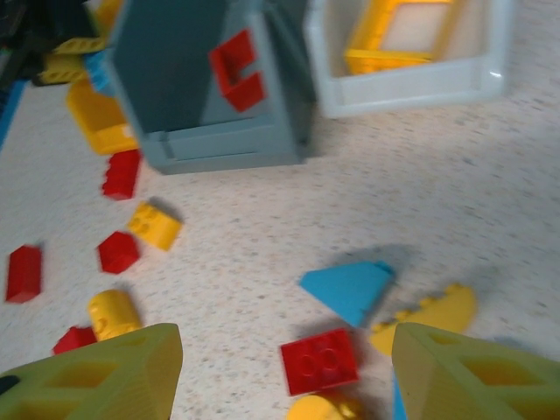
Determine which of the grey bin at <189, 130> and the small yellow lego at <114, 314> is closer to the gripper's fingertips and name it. The grey bin.
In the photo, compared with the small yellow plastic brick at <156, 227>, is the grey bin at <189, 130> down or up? Up.
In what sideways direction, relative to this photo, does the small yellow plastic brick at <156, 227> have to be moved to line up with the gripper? Right.
